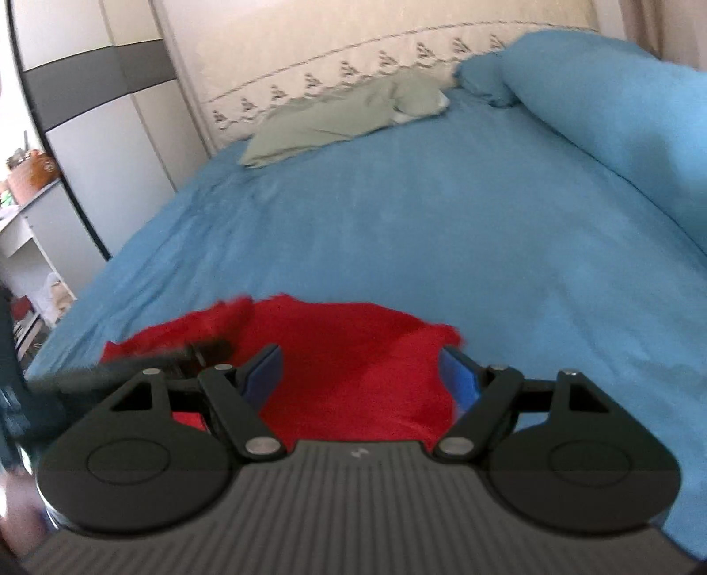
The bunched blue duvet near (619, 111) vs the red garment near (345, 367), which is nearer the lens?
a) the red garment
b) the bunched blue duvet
a
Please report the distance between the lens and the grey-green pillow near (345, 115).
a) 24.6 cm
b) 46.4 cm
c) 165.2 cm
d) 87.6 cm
d
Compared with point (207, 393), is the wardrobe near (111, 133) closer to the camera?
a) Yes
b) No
b
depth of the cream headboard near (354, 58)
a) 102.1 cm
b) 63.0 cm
a
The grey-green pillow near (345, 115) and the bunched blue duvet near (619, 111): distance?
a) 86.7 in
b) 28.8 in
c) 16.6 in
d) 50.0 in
b
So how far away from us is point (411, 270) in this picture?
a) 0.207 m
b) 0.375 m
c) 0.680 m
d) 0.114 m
b
